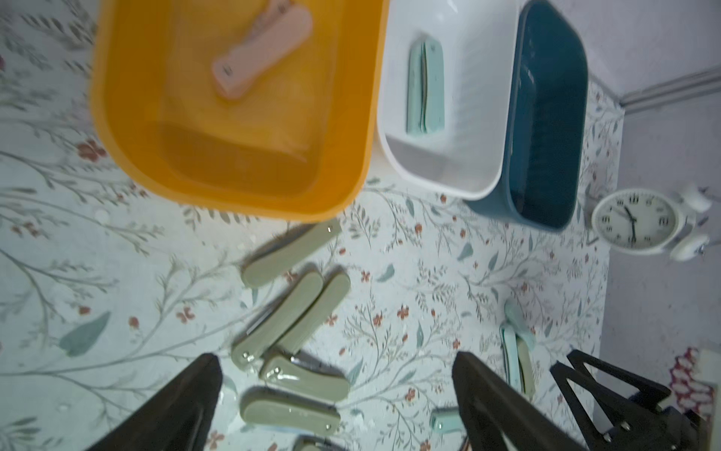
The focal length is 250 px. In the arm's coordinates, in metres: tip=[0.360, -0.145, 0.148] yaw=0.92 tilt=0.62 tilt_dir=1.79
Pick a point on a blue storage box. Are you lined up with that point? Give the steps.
Blue storage box: at (531, 198)
Where the gripper would land, going straight down: (275, 283)
Error right in the image ≈ 0.382 m
Error up in the image ≈ 0.084 m
Image right, in the arm's axes = (cos(yaw), sin(yaw)) = (cos(0.92), sin(0.92)) = (0.606, 0.796)
Image up, in the arm's axes = (-sin(yaw), cos(yaw)) = (-0.796, 0.606)
Move = error right · image right + error up · image up = 0.382 · (0.606, 0.796) + 0.084 · (-0.796, 0.606) = (0.165, 0.355) m
Target = tip + move = (0.360, -0.145) + (0.165, 0.355) = (0.525, 0.210) m
Distance to move = √(0.165² + 0.355²) = 0.391 m
Lined up (within 0.02 m)? 0.391 ≥ 0.02, so no
